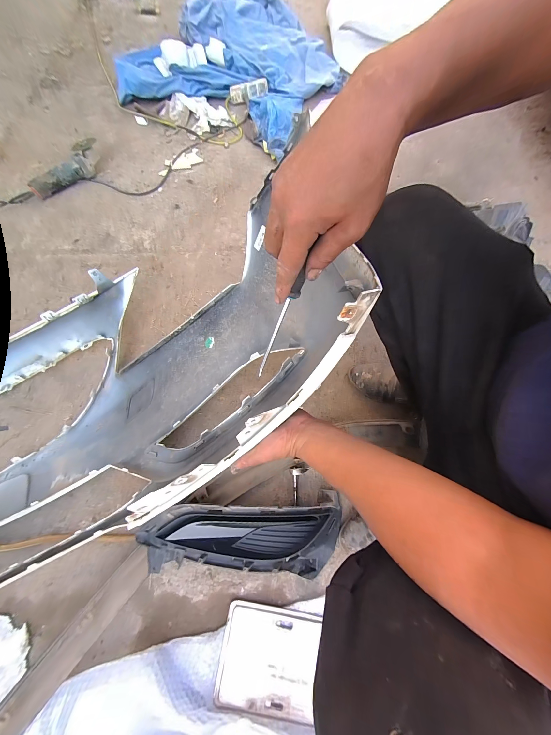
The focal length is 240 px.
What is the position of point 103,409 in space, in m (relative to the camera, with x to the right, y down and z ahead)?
(-0.440, 0.108, 0.619)

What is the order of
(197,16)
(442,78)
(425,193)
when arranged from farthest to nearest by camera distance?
1. (197,16)
2. (425,193)
3. (442,78)

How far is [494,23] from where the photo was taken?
6.67 inches

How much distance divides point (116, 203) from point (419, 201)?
108.5 centimetres

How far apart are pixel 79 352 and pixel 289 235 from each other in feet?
2.469

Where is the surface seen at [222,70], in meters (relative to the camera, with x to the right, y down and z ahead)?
(-0.234, -1.315, 1.076)

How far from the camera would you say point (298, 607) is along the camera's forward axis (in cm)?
49.9

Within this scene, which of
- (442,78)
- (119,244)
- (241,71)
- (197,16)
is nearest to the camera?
(442,78)

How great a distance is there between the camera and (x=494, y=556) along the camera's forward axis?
0.576 ft

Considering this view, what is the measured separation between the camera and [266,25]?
1186mm

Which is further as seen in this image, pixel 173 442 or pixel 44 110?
pixel 44 110

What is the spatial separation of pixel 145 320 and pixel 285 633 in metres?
0.830

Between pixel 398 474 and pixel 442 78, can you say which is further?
pixel 398 474

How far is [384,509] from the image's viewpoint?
0.240 m

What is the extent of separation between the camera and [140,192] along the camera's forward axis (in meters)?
0.931

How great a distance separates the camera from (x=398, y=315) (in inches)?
13.40

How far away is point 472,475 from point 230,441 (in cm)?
37.9

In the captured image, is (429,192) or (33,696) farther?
(33,696)

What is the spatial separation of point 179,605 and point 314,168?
2.467 ft

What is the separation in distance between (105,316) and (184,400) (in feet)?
1.072

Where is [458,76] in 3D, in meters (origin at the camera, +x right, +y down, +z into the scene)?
(0.133, -0.210, 0.175)

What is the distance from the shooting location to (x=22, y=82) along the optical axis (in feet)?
3.976

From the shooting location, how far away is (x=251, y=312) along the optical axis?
57.0cm
